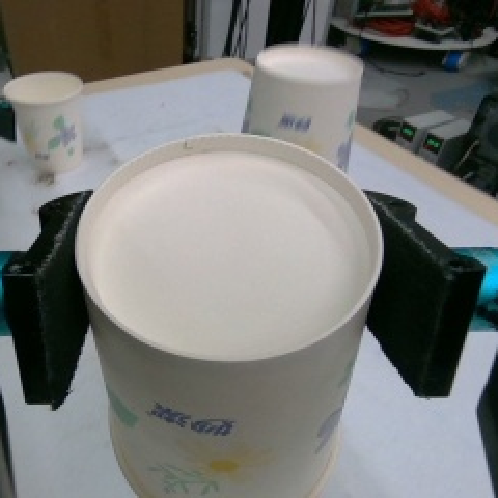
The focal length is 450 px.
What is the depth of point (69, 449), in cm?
25.0
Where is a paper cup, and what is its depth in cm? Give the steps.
Location: (301, 111)
Endpoints: (249, 92), (355, 112)
Span in pixels = √((355 − 249)² + (112 − 92)²) = 108 px
Real span ≈ 5.4 cm
Distance from the camera = focal length × real span ÷ span in pixels = 450 × 5.4 ÷ 108 = 22.5 cm
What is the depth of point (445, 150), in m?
1.583
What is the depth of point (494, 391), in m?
0.074
